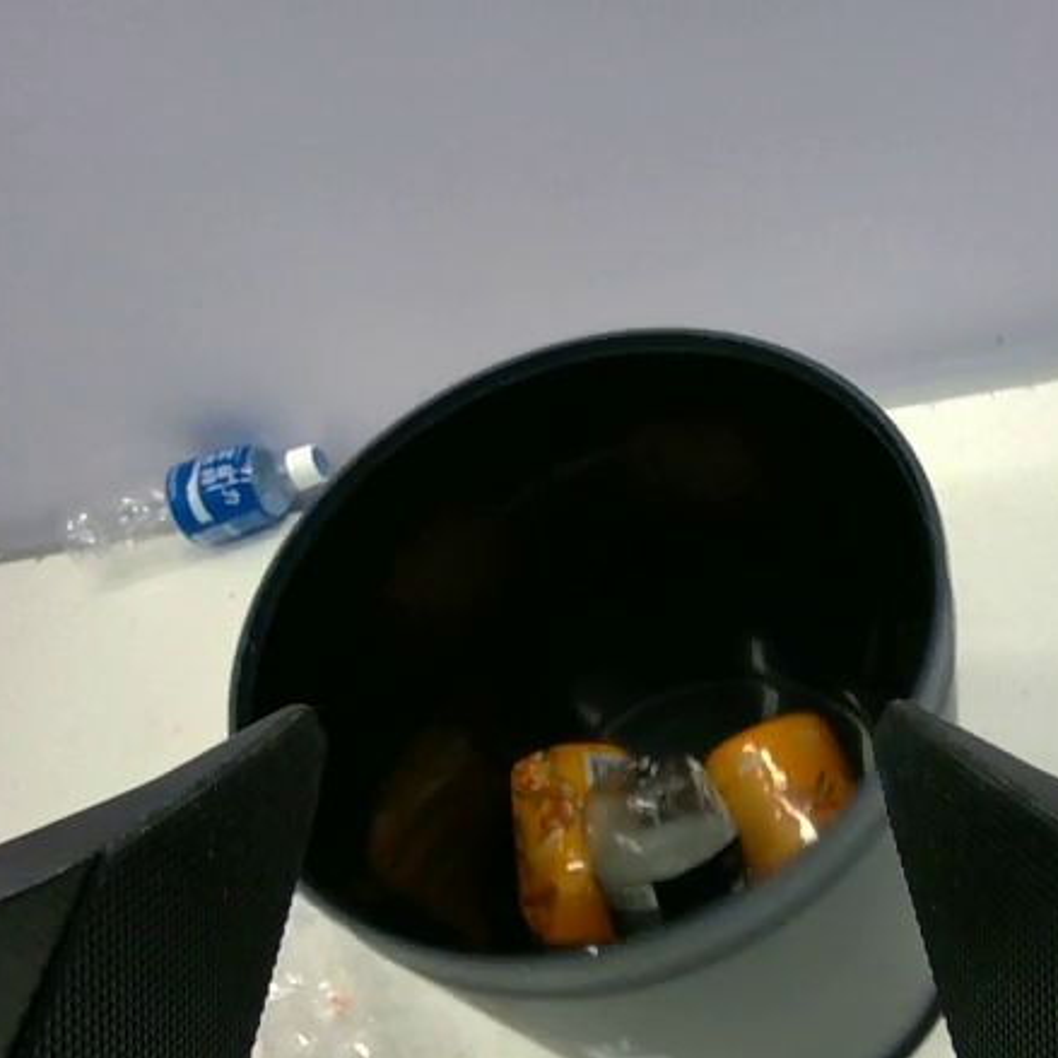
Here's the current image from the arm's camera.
<question>Before I do anything, I need to know how wide the blue label @ <210, 492> is. I need it in inches.</question>
<answer>approximately 2.7 inches</answer>
<question>Camera distance of the blue label @ <210, 492>? I need it in inches.</question>
<answer>approximately 27.7 inches</answer>
<question>How far back from the lens is the orange bottle @ <784, 777>? I need it in inches.</question>
<answer>approximately 15.9 inches</answer>
<question>i need the depth for the bin @ <649, 541>
I need it in inches.</question>
<answer>approximately 16.1 inches</answer>
